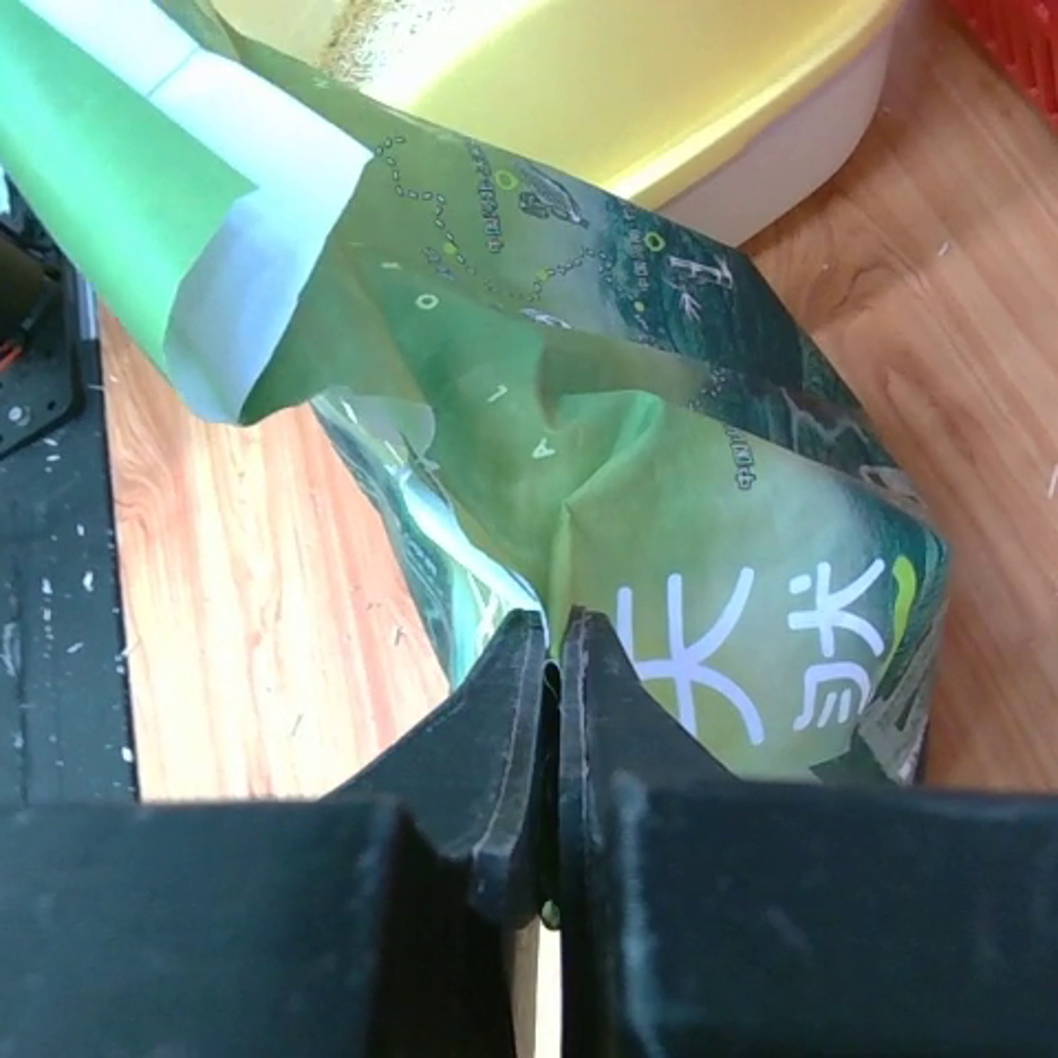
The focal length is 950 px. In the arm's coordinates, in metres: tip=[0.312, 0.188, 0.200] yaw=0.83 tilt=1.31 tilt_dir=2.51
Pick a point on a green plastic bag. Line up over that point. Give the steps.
Green plastic bag: at (616, 452)
Spot straight below the gripper: (750, 793)
Offset right in the picture ≈ 0.017 m, ignoring height (the point only appears left of the landing spot because of the viewpoint)
Offset up in the picture ≈ 0.029 m
Picture right, in the arm's axes = (cos(yaw), sin(yaw)) = (cos(0.83), sin(0.83)) = (0.675, 0.738)
Picture up, in the arm's axes = (-sin(yaw), cos(yaw)) = (-0.738, 0.675)
Move = offset right × picture right + offset up × picture up = 0.017 × (0.675, 0.738) + 0.029 × (-0.738, 0.675) = (-0.010, 0.032) m
New position = tip + move = (0.312, 0.188) + (-0.010, 0.032) = (0.302, 0.220) m
Length of the move = √((-0.010)² + 0.032²) = 0.034 m
Lined up already (within 0.02 m)? 0.034 ≥ 0.02, so no
